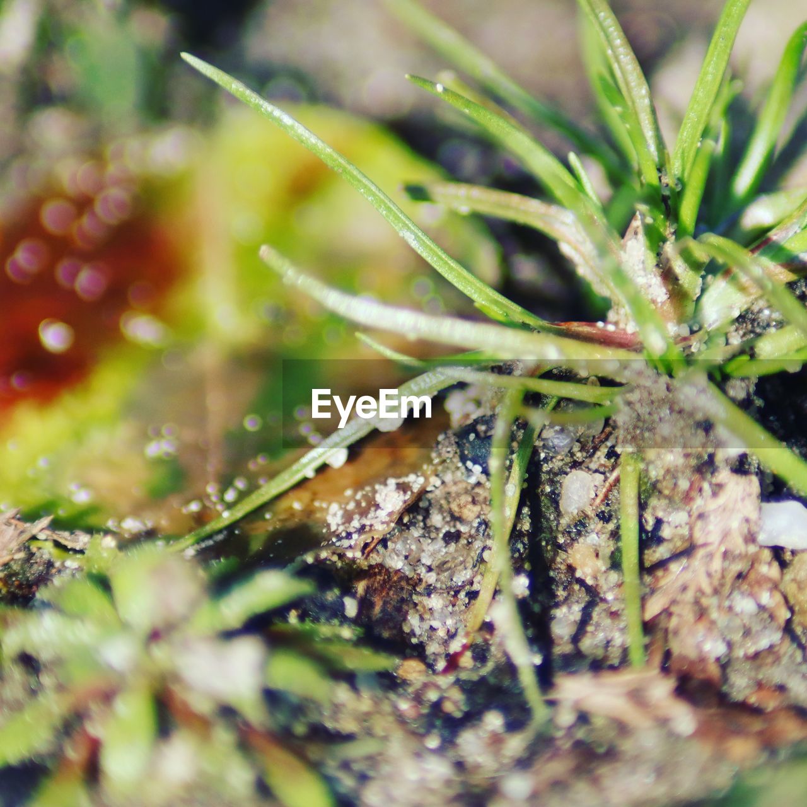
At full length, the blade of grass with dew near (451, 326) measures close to 19 mm.
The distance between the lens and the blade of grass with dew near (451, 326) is 34 mm.
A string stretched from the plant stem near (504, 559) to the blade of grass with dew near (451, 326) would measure 12 mm.
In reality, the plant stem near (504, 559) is 1 mm wide.
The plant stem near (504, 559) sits 35 mm from the camera.
